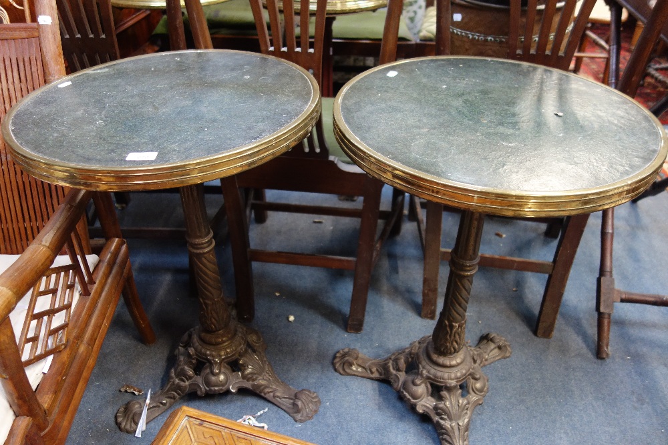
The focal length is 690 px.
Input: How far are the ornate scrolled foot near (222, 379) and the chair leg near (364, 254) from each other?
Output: 0.42m
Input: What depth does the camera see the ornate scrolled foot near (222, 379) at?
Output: 1.47m
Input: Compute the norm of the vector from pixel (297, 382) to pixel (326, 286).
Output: 0.33m
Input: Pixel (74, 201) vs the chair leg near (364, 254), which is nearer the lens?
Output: pixel (74, 201)
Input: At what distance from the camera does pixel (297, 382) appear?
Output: 1.54m
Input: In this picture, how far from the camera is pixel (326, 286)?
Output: 1.80m
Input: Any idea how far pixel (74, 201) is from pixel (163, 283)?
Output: 0.64m
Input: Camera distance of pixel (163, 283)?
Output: 1.81m
